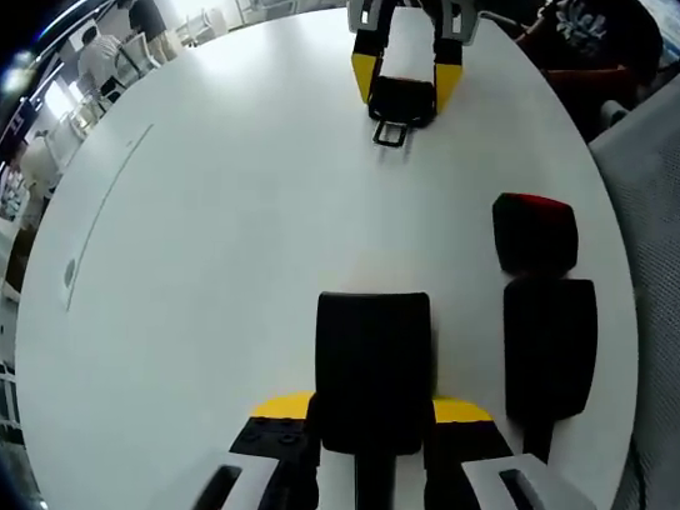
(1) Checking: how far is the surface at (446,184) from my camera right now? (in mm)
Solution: 166 mm
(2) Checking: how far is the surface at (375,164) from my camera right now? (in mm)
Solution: 181 mm
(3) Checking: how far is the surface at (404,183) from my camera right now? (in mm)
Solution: 171 mm
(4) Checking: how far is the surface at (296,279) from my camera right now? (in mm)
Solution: 155 mm
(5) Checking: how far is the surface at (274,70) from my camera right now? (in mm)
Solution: 275 mm
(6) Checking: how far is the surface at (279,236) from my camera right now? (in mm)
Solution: 169 mm
